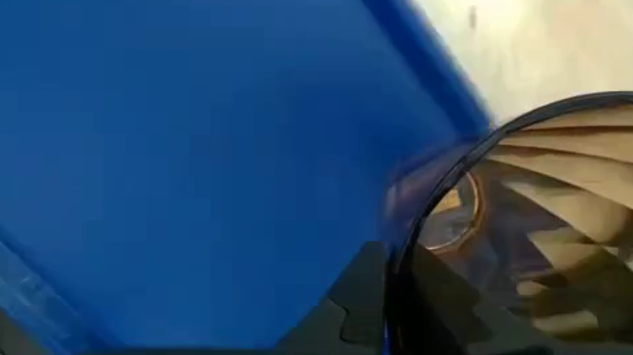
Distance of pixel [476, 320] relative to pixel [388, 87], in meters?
0.235
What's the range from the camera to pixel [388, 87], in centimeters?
28.3
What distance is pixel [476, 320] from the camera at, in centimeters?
6.4
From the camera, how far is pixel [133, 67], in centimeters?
29.8
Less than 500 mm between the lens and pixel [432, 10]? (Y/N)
Y
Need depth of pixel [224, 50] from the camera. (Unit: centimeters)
28.9
